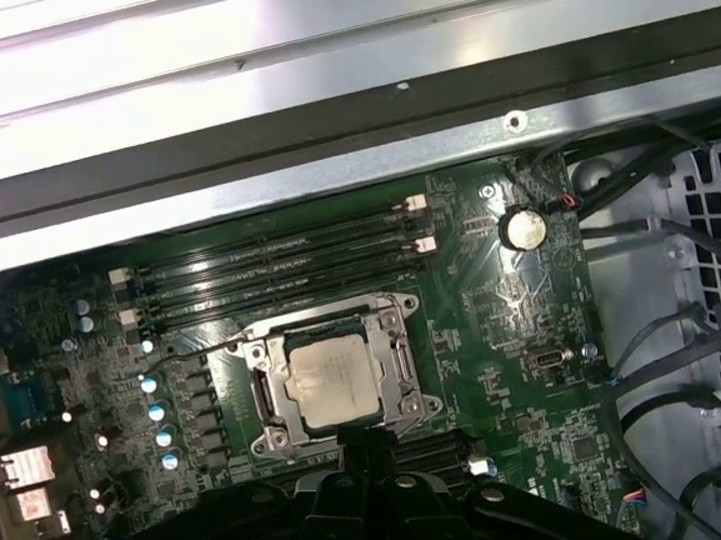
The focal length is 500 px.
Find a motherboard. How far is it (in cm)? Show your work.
Location: (189, 364)
Opposite edges: (5, 447), (599, 337)
Apparent size = √((599 − 5)² + (447 − 337)²) = 604 px
Actual size ≈ 30.6 cm
Depth = focal length × actual size / apparent size = 500 × 30.6 / 604 = 25.3 cm
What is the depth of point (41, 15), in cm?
27.1
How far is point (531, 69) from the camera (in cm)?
10.5
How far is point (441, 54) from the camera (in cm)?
27.9
